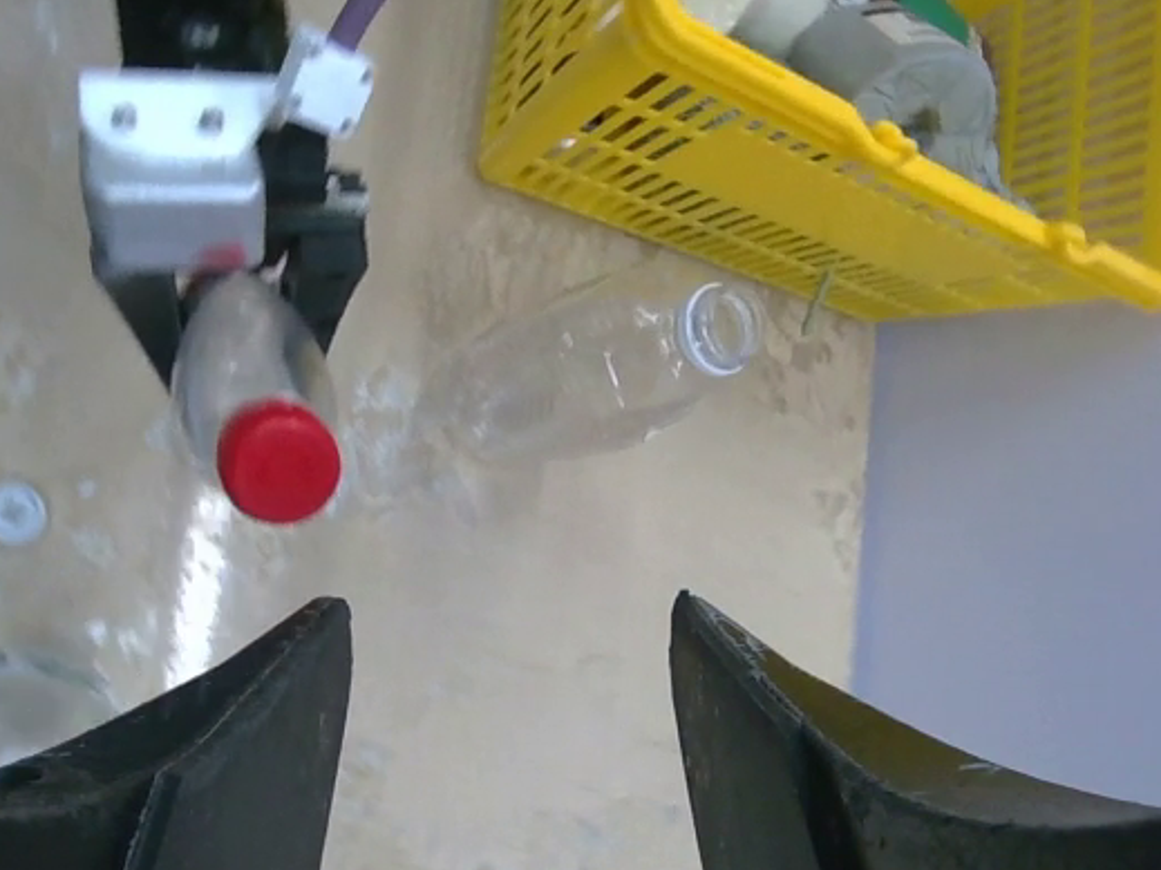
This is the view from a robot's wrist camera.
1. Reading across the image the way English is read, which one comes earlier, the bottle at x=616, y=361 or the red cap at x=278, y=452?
The red cap
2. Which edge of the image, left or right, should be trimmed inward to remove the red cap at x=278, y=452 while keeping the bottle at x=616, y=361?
Left
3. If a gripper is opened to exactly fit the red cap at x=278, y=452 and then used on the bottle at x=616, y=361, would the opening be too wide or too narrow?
Too narrow
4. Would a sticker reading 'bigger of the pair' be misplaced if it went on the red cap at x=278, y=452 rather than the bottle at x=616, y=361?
Yes
